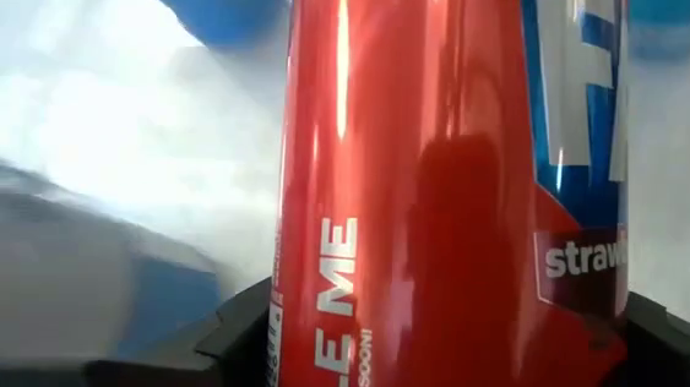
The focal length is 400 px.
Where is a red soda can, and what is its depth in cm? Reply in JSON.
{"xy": [450, 277], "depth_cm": 5.6}
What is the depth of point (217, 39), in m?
0.227
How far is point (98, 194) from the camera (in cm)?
22.0
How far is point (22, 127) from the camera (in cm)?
24.8
